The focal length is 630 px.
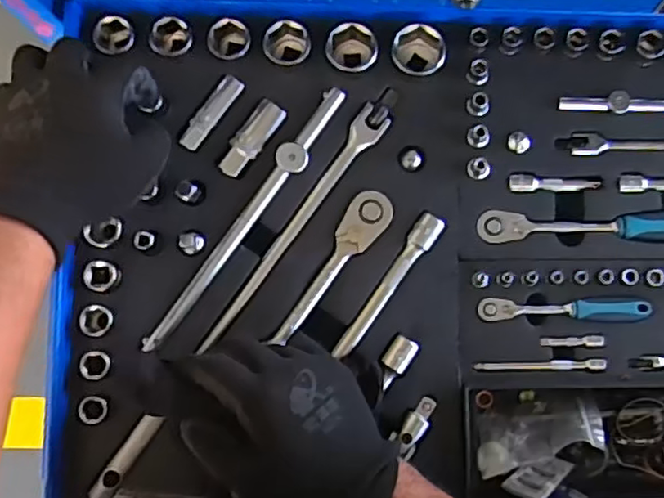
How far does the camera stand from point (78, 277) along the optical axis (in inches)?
19.19

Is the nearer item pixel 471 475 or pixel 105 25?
pixel 471 475

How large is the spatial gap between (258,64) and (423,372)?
0.272 metres

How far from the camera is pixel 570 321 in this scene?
46.5 centimetres

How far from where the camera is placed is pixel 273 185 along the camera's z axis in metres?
0.501

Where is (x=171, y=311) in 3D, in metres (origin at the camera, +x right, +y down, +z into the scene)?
(-0.118, 0.048, 0.490)

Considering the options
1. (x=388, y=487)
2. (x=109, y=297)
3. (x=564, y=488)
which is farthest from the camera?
(x=109, y=297)

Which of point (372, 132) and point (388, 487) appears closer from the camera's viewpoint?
point (388, 487)

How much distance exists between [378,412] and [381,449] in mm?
63

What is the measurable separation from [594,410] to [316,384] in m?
0.215

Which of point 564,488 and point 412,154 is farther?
point 412,154

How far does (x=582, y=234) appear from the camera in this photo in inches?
18.88

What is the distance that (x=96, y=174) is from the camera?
421 mm

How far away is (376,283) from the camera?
19.04 inches

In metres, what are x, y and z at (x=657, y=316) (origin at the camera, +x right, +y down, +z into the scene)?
(0.255, 0.053, 0.461)

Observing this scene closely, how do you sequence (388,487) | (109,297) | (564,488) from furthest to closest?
(109,297), (564,488), (388,487)

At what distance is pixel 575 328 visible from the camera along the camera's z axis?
18.29 inches

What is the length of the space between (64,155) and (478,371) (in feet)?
1.034

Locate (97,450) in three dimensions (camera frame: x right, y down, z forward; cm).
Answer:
(-16.8, 14.8, 47.8)

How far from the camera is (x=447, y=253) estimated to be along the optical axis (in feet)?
1.583

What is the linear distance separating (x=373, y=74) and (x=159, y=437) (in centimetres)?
32.1

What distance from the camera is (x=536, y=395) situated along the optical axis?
19.03 inches

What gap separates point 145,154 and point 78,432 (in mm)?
209
